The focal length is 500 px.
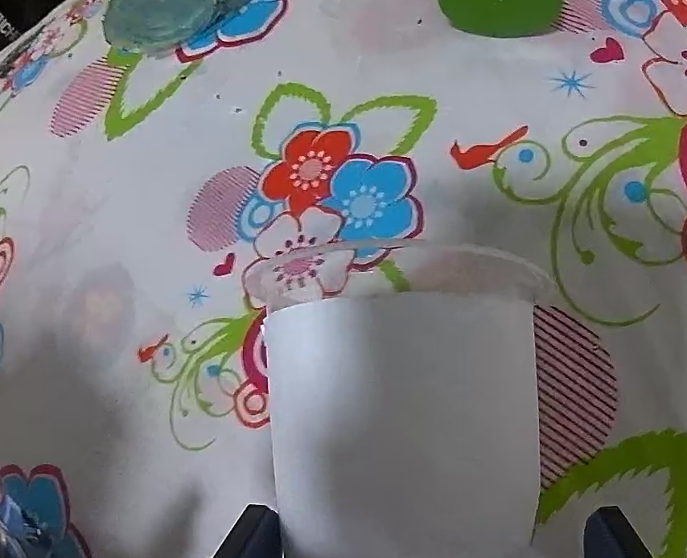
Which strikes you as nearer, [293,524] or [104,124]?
[293,524]

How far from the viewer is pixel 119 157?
230 millimetres

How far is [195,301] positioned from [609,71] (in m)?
0.189

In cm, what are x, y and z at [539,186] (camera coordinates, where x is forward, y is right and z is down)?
(16.4, 6.7, -3.5)

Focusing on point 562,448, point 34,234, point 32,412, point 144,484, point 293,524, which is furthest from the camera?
point 34,234

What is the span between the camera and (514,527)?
91 mm

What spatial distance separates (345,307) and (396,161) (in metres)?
0.102

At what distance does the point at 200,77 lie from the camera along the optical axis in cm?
23.0

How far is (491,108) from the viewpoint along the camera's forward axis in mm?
179

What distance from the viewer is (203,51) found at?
9.37 inches

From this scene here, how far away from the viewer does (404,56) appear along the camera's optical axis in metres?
0.199

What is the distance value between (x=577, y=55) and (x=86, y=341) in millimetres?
241

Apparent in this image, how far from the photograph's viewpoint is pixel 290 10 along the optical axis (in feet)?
0.756

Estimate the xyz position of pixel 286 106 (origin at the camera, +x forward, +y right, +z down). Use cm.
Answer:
(20.6, -2.6, -7.5)

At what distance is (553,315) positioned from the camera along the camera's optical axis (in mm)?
149

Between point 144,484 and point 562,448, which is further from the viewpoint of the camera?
point 144,484

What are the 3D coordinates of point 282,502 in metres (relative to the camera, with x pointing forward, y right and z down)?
(0.104, -0.015, 0.050)

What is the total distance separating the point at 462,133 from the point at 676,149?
0.083m

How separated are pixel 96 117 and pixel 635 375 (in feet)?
0.948

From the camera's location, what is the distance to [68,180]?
0.238m

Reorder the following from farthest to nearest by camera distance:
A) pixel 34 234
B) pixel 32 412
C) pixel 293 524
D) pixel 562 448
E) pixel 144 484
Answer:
pixel 34 234 → pixel 32 412 → pixel 144 484 → pixel 562 448 → pixel 293 524

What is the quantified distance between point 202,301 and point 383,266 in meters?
0.071

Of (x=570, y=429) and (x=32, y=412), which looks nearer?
(x=570, y=429)
